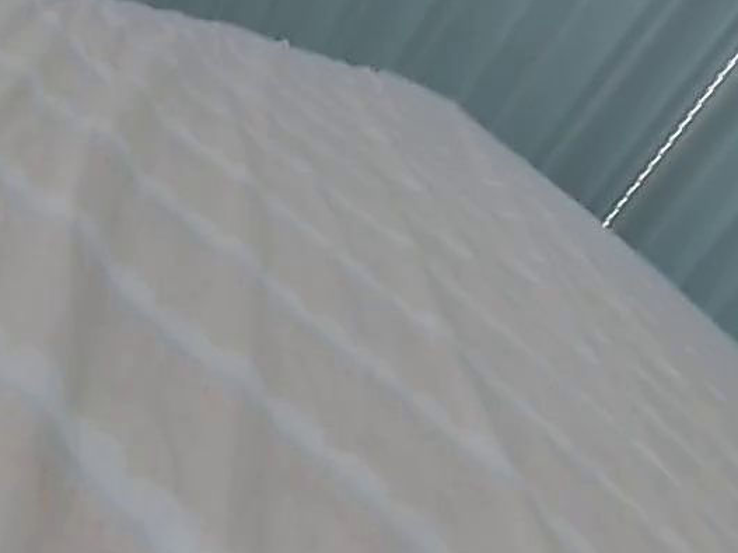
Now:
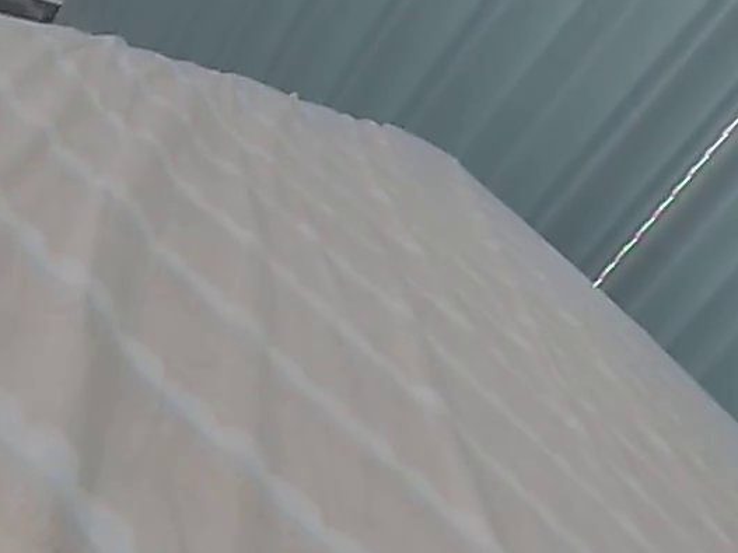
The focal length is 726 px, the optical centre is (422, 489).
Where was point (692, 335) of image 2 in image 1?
[704, 271]
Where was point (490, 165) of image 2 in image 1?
[491, 110]
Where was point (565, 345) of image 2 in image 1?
[574, 278]
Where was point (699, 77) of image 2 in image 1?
[700, 10]
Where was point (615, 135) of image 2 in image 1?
[617, 72]
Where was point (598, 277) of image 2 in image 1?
[606, 217]
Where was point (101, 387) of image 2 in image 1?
[89, 312]
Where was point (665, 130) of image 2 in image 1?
[668, 66]
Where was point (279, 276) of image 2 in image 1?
[274, 209]
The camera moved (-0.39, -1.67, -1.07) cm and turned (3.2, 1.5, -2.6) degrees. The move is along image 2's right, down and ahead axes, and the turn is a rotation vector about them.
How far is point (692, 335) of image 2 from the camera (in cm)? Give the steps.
In image 1: (704, 271)
Lens distortion: too large to triangulate
Depth by eye ~ 144.4 cm
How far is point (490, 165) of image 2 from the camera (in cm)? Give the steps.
In image 1: (491, 110)
Lens distortion: too large to triangulate
Depth by eye ~ 150.5 cm
